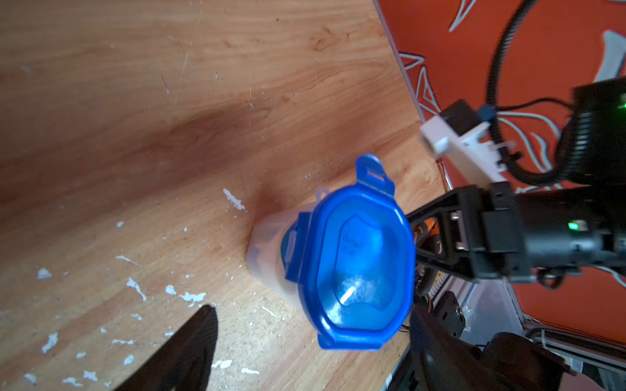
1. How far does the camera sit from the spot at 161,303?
about 195 mm
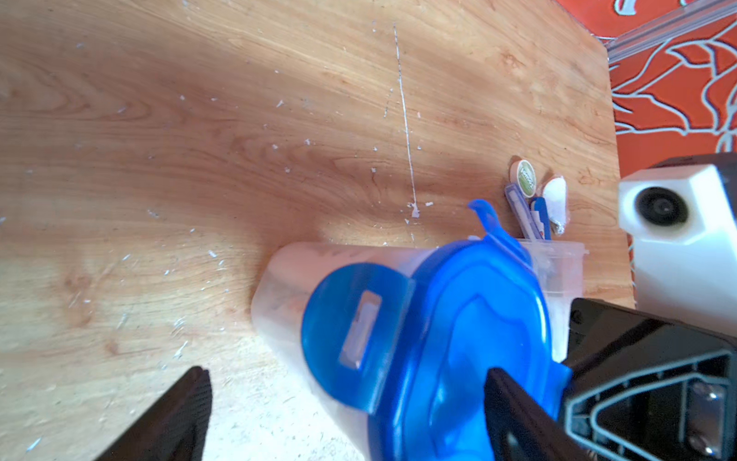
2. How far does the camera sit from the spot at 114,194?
about 163 mm
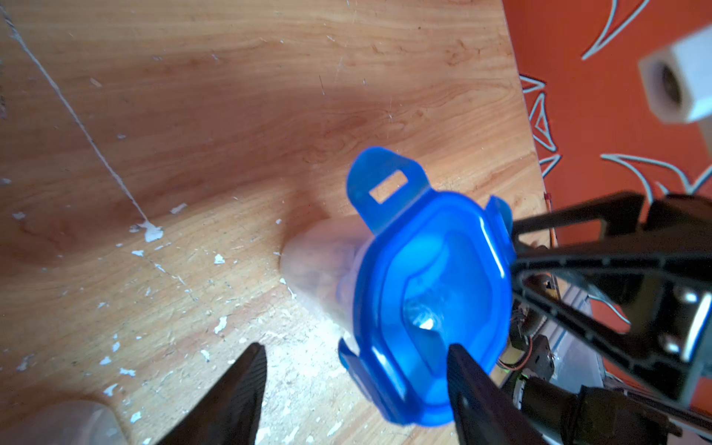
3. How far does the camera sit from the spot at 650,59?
about 369 mm
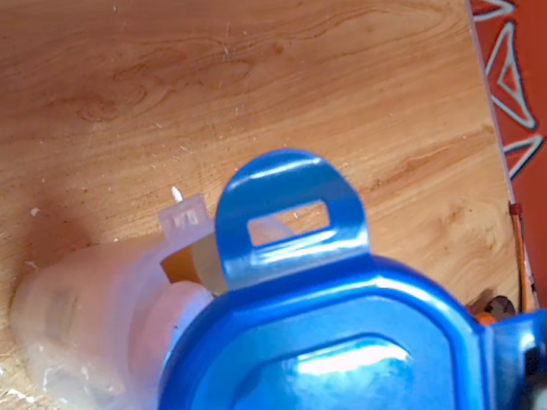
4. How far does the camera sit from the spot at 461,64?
about 535 mm
